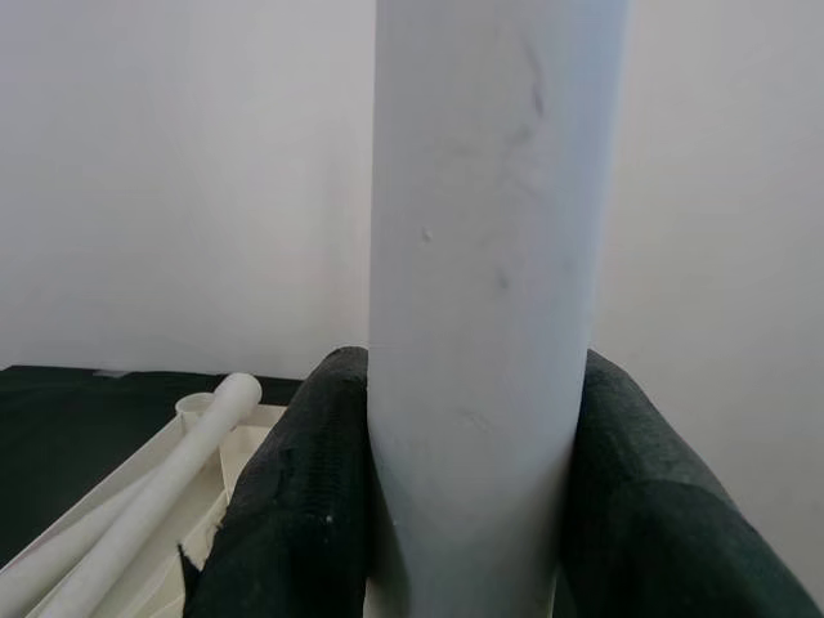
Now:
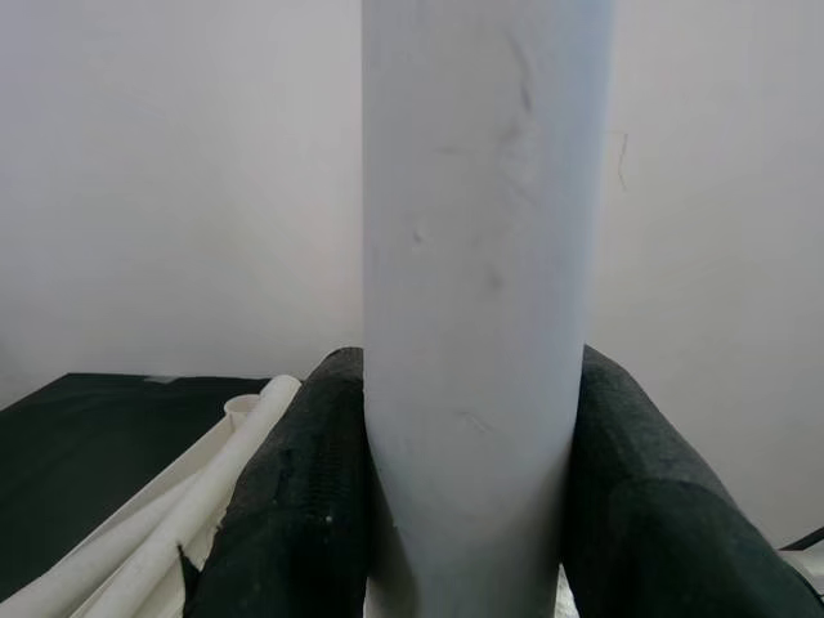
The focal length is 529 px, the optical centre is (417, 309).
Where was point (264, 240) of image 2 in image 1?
[224, 234]
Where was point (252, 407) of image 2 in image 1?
[206, 406]
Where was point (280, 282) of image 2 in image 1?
[239, 278]
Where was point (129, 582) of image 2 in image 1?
[73, 589]
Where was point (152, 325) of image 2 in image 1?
[104, 318]
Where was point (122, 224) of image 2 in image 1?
[74, 214]
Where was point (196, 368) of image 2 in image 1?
[150, 363]
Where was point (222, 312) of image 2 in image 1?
[178, 306]
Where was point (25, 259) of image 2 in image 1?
out of view
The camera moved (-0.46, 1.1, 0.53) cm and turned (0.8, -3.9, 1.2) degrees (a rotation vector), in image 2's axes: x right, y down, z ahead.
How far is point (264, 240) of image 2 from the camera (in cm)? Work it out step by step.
In image 1: (224, 234)
Lens distortion: small
Corrected for the turn = (224, 234) rotated by (-0.8, 3.9, -1.2) degrees = (263, 247)
Disparity in y = 247 - 240 = 7 px, too small to triangulate
Depth: about 79.9 cm
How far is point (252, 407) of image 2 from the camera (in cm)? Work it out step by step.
In image 1: (206, 406)
Lens distortion: small
Corrected for the turn = (206, 406) rotated by (-0.8, 3.9, -1.2) degrees = (248, 415)
Disparity in y = 415 - 407 = 8 px, too small to triangulate
Depth: about 59.5 cm
